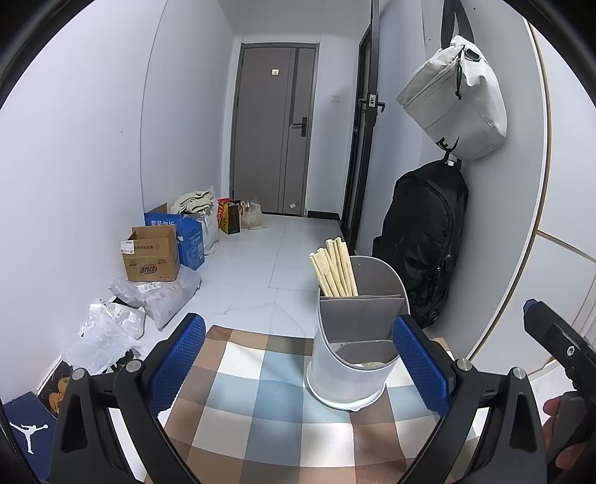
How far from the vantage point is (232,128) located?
2102mm

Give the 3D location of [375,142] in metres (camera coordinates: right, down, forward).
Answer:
(0.465, -0.664, 1.195)

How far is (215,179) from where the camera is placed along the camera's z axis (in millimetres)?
2143

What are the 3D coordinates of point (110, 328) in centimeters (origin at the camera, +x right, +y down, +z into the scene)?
(-66.2, 26.1, 57.8)

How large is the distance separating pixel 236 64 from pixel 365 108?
195.1 cm

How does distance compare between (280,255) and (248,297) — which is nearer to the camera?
(248,297)

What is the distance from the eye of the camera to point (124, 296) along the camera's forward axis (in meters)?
0.83

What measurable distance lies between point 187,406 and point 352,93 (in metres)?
2.60

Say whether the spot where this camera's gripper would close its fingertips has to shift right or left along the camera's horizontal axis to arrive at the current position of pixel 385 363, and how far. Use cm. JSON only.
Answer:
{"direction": "right", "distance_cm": 9.8}

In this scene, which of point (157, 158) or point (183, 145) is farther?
point (183, 145)

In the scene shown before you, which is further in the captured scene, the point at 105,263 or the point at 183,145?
the point at 183,145

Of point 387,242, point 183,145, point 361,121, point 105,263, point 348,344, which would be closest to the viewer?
point 348,344

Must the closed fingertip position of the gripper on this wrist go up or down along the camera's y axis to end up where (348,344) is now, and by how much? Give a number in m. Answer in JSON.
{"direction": "down", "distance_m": 0.061}

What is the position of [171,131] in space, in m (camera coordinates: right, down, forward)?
(-0.825, -0.802, 1.183)

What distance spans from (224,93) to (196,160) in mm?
923

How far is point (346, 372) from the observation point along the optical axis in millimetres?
213

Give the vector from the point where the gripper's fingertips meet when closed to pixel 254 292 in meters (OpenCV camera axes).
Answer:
(-0.222, 0.167, 1.050)

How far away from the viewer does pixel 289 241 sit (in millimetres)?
1834

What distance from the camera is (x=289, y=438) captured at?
209 mm

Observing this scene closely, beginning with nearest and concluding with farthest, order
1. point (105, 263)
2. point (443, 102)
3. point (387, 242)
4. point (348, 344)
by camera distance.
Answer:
point (348, 344)
point (443, 102)
point (387, 242)
point (105, 263)

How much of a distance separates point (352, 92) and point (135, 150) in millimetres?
2073

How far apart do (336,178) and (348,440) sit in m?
2.39

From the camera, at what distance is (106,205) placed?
2.460 ft

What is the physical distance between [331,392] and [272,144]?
2394 mm

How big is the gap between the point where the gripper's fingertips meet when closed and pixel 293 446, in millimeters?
203

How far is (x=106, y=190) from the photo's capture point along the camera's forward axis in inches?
28.71

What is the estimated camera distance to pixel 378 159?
3.798 ft
